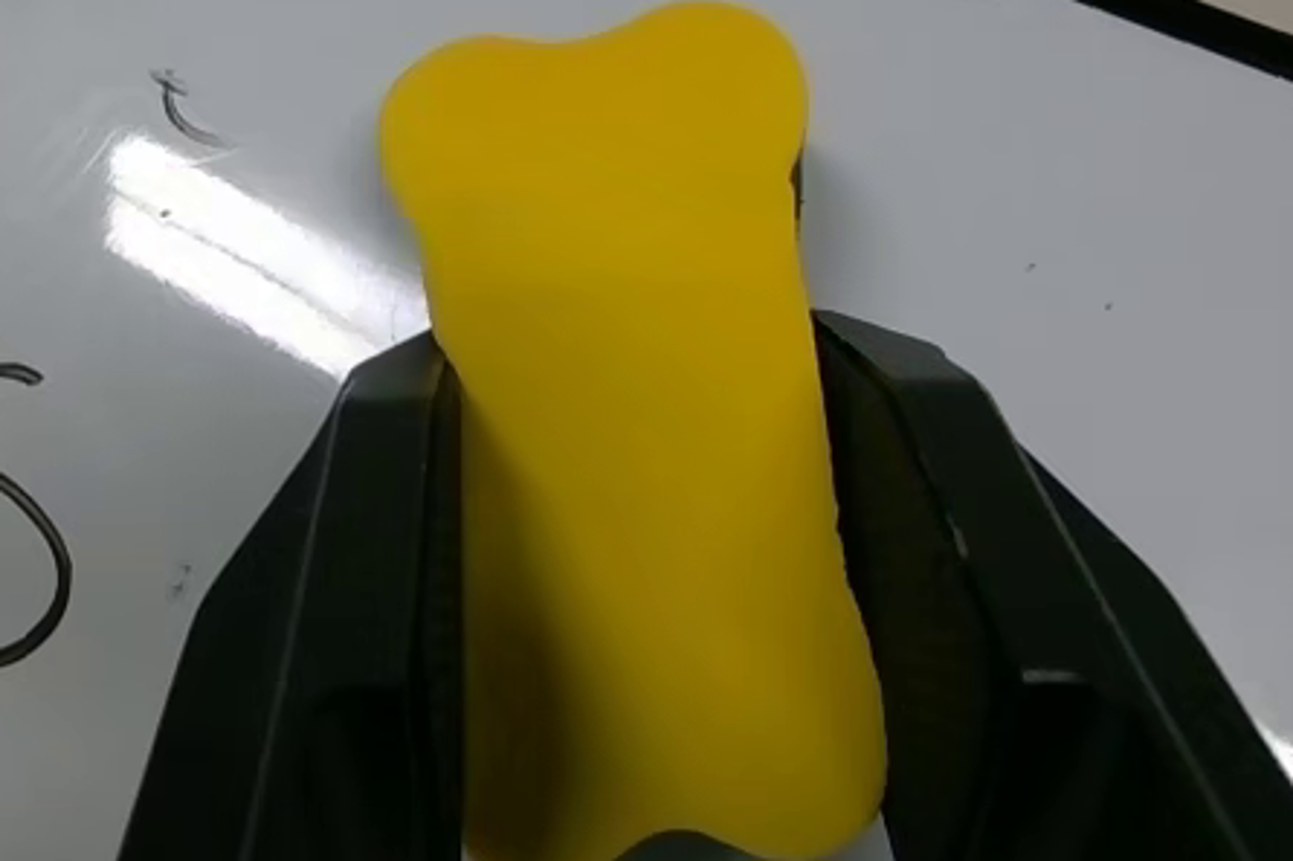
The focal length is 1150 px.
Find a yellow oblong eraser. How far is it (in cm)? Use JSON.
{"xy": [668, 656], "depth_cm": 8.2}
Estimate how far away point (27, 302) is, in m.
0.120
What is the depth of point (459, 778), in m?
0.075
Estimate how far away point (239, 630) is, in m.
0.065
